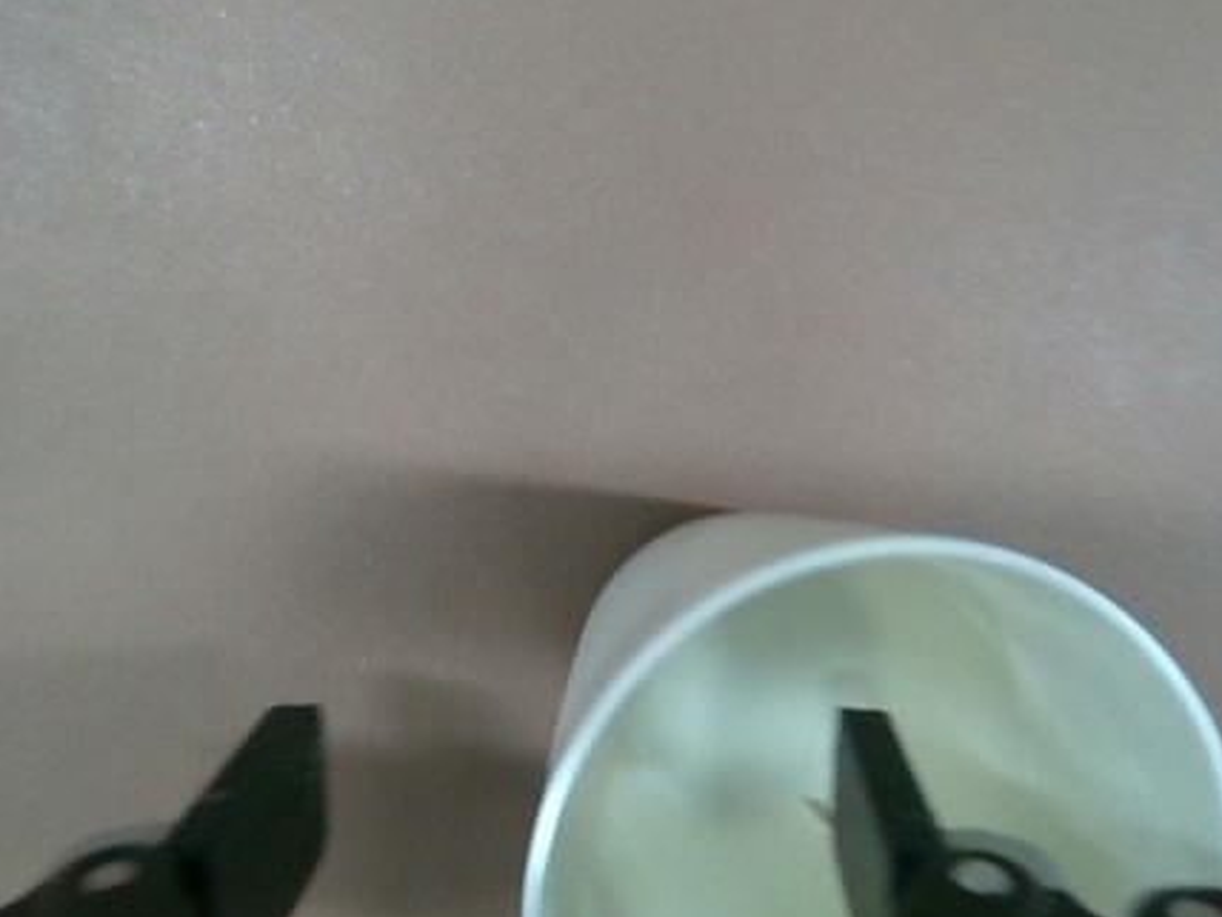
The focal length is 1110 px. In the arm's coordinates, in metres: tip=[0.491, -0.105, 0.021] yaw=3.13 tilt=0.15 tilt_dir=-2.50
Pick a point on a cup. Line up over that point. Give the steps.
Cup: pixel (723, 818)
Going straight down, the gripper lands at: (569, 739)
Gap right in the picture ≈ 0.026 m
Gap up in the picture ≈ -0.015 m
Picture right, in the arm's axes = (cos(yaw), sin(yaw)) = (cos(3.13), sin(3.13)) = (-1.000, 0.012)
Picture up, in the arm's axes = (-sin(yaw), cos(yaw)) = (-0.012, -1.000)
Move = gap right × picture right + gap up × picture up = 0.026 × (-1.000, 0.012) + (-0.015) × (-0.012, -1.000) = (-0.026, 0.015) m
Goal = tip + move = (0.491, -0.105) + (-0.026, 0.015) = (0.465, -0.090) m
Distance to move = √((-0.026)² + 0.015²) = 0.030 m
Lined up before the move (within 0.02 m)? 0.030 ≥ 0.02, so no
